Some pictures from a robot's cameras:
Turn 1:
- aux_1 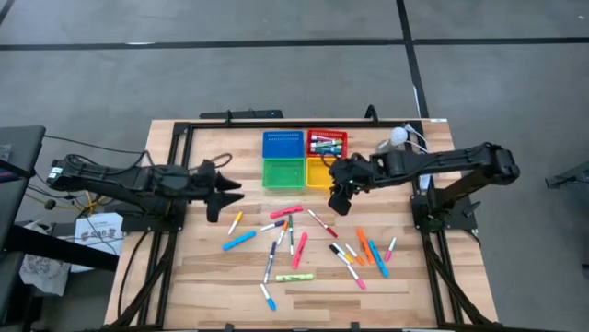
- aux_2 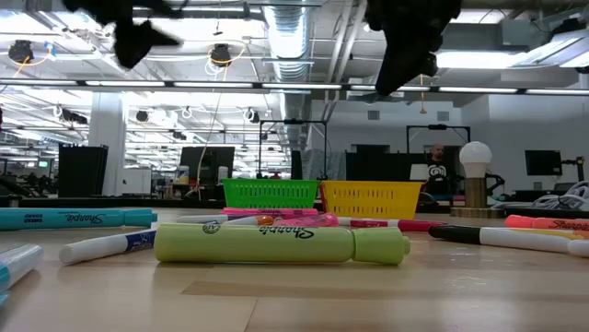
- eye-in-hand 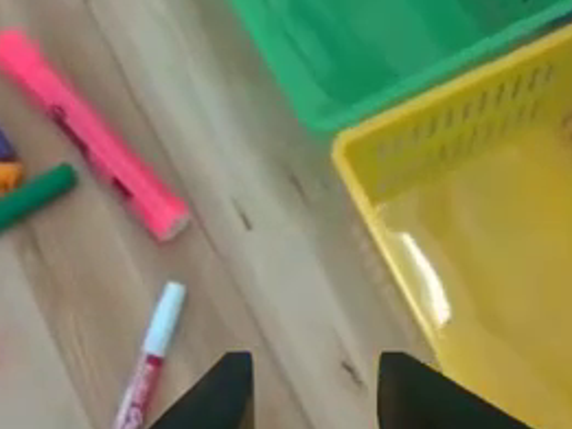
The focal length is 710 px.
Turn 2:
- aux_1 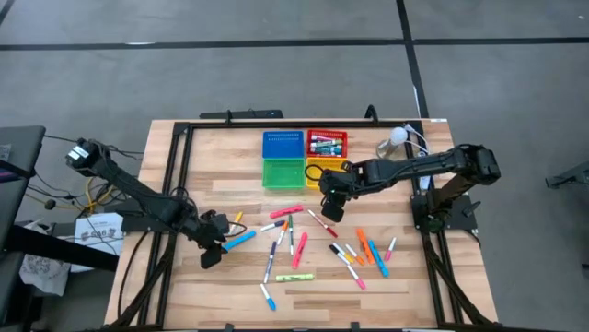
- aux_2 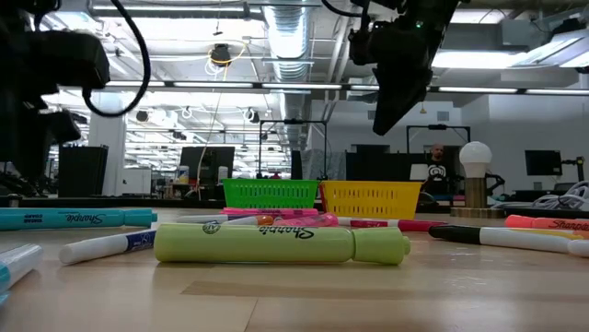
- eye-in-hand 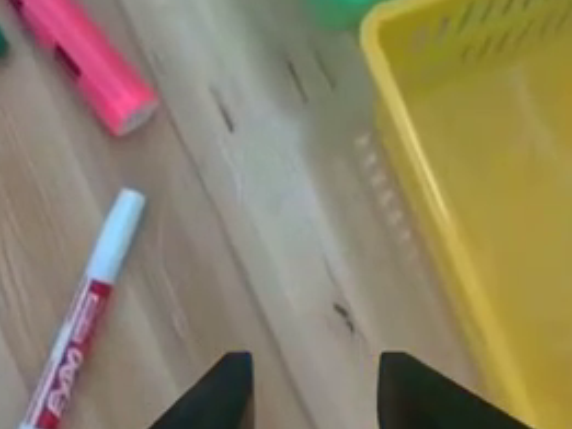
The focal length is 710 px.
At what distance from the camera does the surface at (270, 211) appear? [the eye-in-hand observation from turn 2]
23.4 centimetres.
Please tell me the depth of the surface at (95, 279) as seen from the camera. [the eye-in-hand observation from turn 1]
29.4 centimetres.
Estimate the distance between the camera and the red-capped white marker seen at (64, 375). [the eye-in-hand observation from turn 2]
21.2 centimetres.
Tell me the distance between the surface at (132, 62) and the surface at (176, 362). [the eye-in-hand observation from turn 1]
13.7 centimetres.
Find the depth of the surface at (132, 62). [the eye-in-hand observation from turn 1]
32.3 centimetres.
